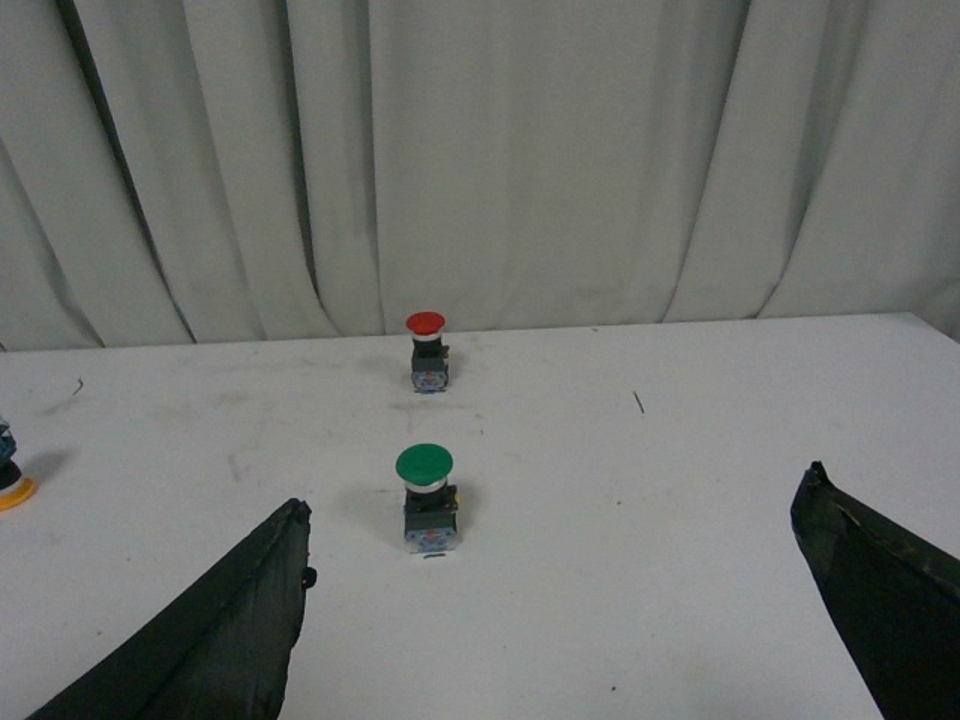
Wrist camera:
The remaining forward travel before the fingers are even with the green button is 9 inches.
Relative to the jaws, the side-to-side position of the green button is 2 inches left.
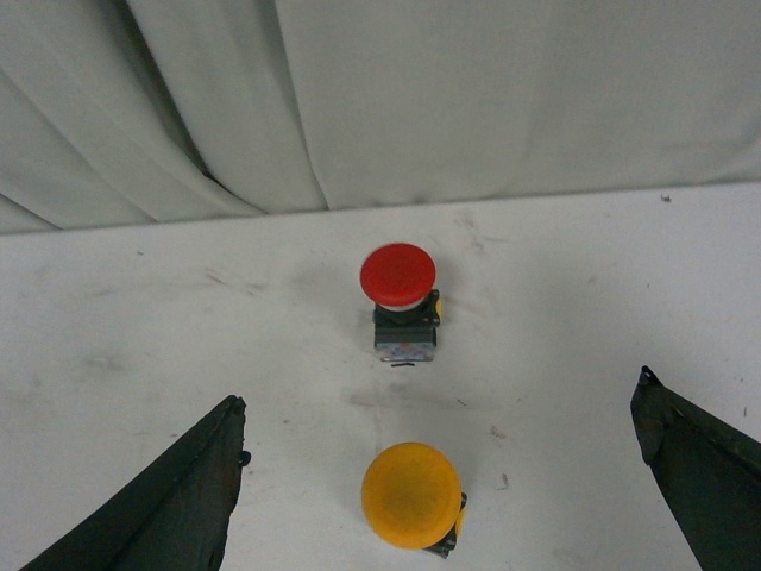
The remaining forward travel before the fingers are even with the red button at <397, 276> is 5 inches.
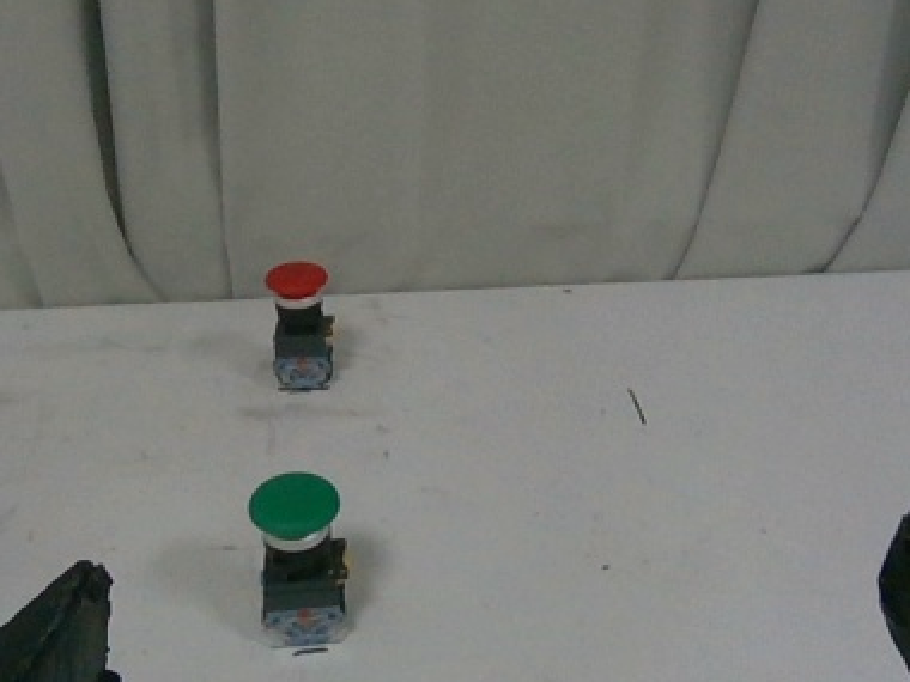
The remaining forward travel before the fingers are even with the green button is 9 inches.
